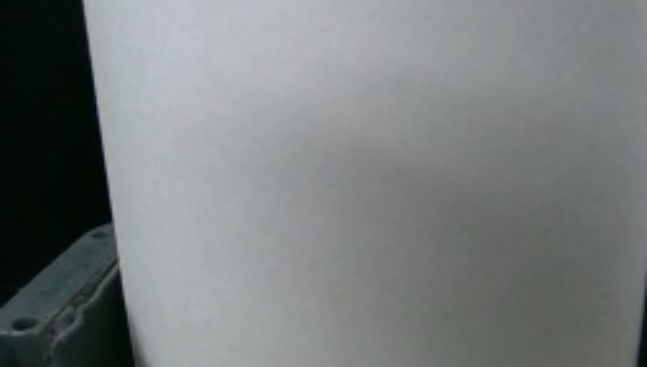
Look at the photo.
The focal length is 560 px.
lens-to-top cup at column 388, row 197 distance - 0.054 m
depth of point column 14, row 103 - 1.208 m
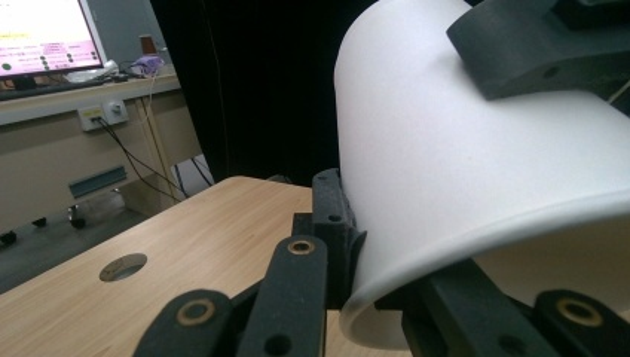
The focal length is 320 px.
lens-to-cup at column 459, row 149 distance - 0.067 m
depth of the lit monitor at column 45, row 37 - 1.415 m
